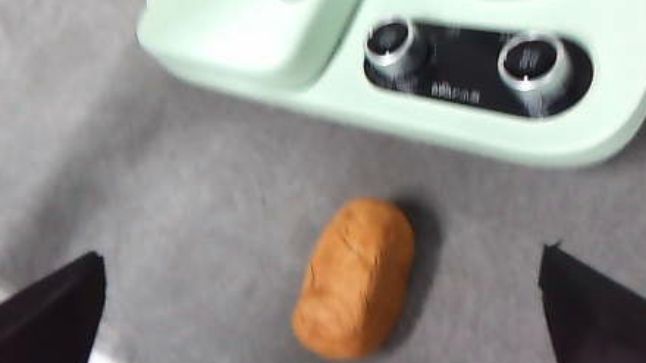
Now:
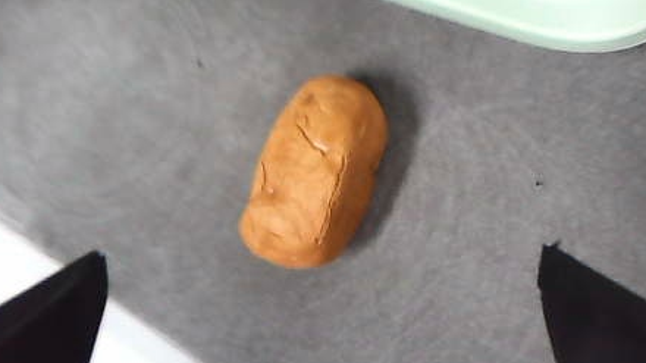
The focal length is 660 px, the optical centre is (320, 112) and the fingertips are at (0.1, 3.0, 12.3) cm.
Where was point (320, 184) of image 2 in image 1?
[357, 280]
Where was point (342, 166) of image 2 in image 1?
[375, 265]
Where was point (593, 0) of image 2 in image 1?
[560, 123]
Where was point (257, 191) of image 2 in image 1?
[307, 288]
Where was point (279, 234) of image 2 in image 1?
[324, 323]
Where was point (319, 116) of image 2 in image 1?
[356, 226]
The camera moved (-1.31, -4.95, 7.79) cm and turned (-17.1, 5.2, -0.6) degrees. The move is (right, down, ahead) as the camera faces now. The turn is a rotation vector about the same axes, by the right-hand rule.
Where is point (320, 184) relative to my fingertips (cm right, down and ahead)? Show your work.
Same point in image 1: (357, 280)
Lens distortion: small
Without the rotation = (357, 280) rotated by (17.1, -5.2, 0.6) degrees = (296, 79)
Disparity in y = 79 - 184 = -105 px
Pixels from centre = 79 - 112 = -33 px
Depth = (focal length * move down - pixels from centre * move ahead) / disparity = (660 * (-4.95) - (-33) * 7.79) / (-105) = (-3267 - (-257.07)) / (-105) = -3009.93 / (-105) = 28.7 cm
Right of the camera = (x - centre x) * depth / focal length = (320 - 320) * 28.7 / 660 = 0.0 cm
Down from the camera = (y - centre y) * depth / focal length = (184 - 112) * 28.7 / 660 = 3.1 cm
From the fingertips = (right, down, depth) - fingertips = (0.0, 3.1, 28.7) - (0.1, 3.0, 12.3) = (-0.1, 0.1, 16.4) cm
Would the fingertips close on that exact spot? no
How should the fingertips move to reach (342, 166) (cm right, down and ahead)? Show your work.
Same point in image 1: (375, 265)
Lens distortion: small
Without the rotation = (375, 265) rotated by (17.1, -5.2, 0.6) degrees = (313, 65)
Disparity in y = 65 - 166 = -101 px
Pixels from centre = 65 - 112 = -47 px
Depth = (focal length * move down - pixels from centre * move ahead) / disparity = (660 * (-4.95) - (-47) * 7.79) / (-101) = (-3267 - (-366.13)) / (-101) = -2900.87 / (-101) = 28.7 cm
Right of the camera = (x - centre x) * depth / focal length = (342 - 320) * 28.7 / 660 = 1.0 cm
Down from the camera = (y - centre y) * depth / focal length = (166 - 112) * 28.7 / 660 = 2.3 cm
From the fingertips = (right, down, depth) - fingertips = (1.0, 2.3, 28.7) - (0.1, 3.0, 12.3) = (0.9, -0.7, 16.4) cm
Would the fingertips close on that exact spot? no
